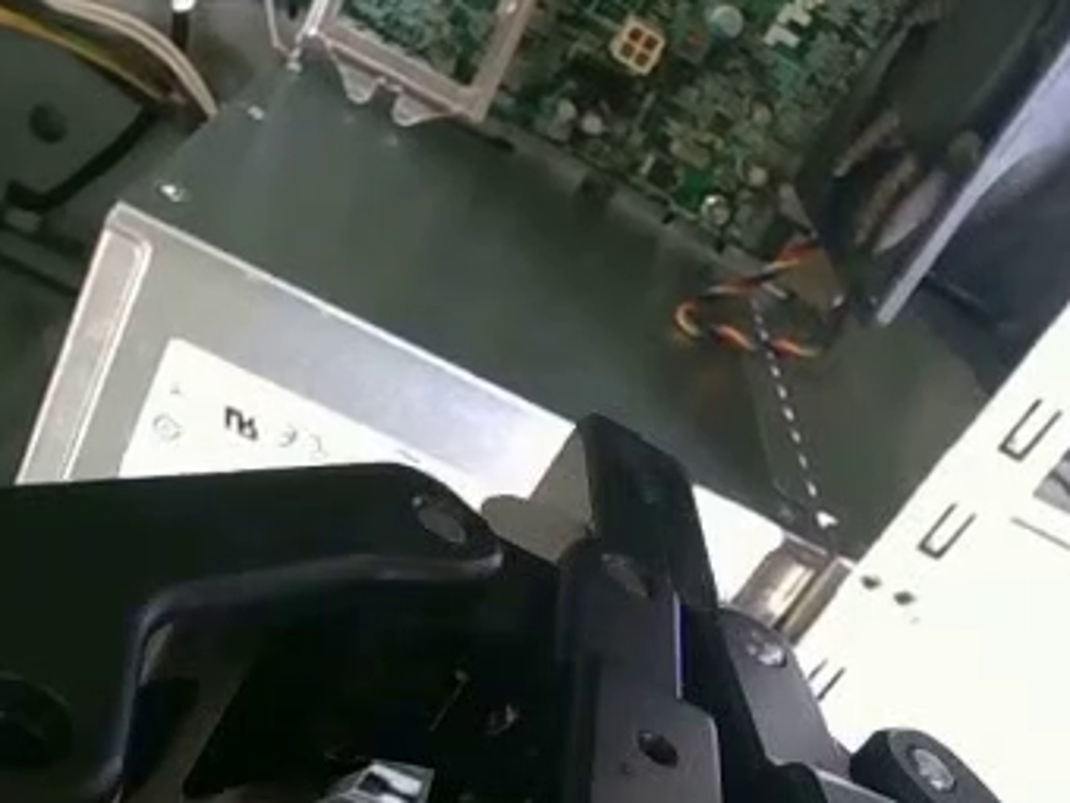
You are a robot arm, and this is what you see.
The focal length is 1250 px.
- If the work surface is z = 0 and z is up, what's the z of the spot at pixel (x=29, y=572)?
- around 0.279m
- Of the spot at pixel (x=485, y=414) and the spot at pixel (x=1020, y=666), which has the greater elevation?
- the spot at pixel (x=485, y=414)
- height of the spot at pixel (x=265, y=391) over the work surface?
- around 0.152m
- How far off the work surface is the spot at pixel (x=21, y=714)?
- around 0.291m
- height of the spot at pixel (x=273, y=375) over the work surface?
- around 0.152m
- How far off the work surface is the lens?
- around 0.345m
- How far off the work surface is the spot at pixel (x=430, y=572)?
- around 0.260m
